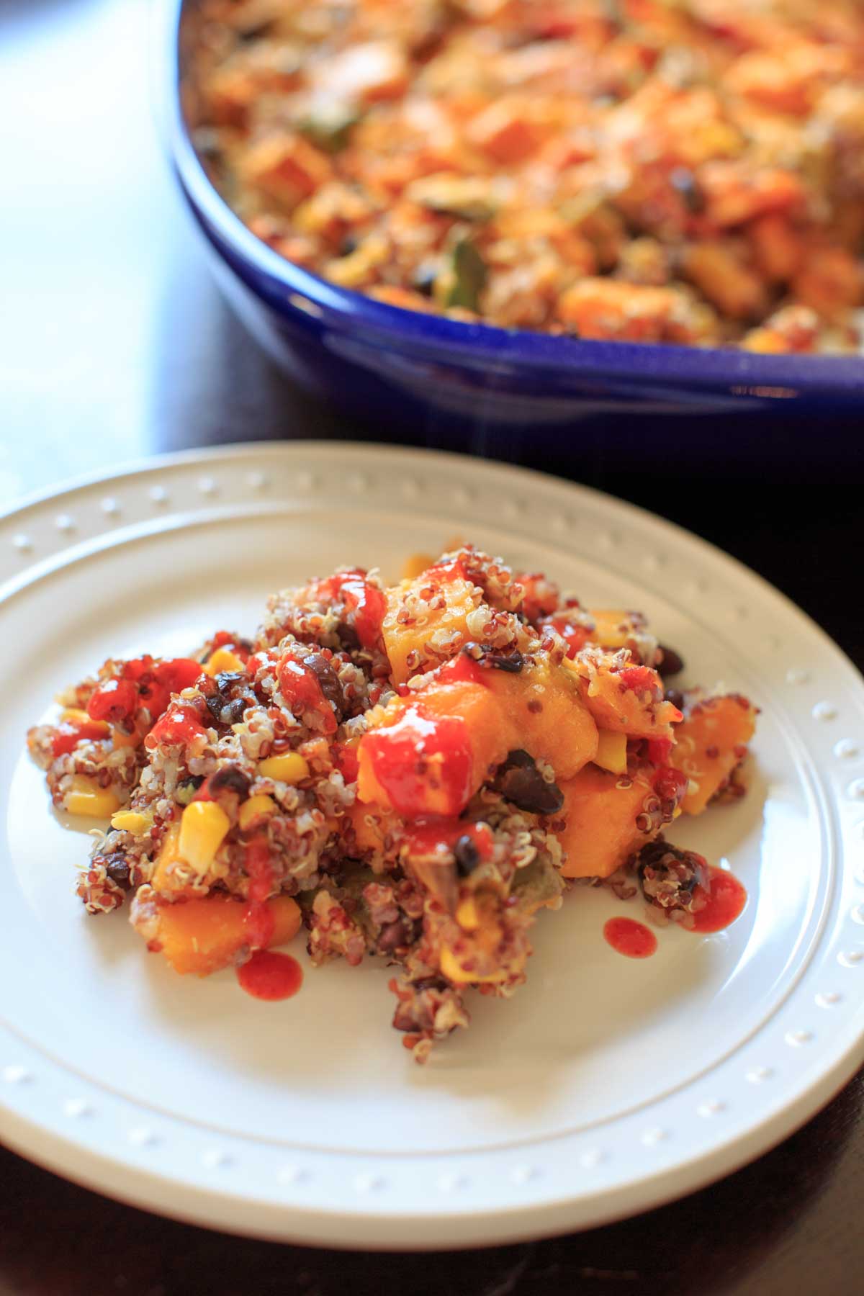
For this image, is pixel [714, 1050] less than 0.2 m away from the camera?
No.
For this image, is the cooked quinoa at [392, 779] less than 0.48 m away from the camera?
Yes.
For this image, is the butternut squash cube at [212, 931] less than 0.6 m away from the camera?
Yes.
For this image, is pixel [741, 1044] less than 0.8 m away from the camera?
Yes.
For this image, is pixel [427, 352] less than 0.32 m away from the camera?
No.
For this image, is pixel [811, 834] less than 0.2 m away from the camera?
No.
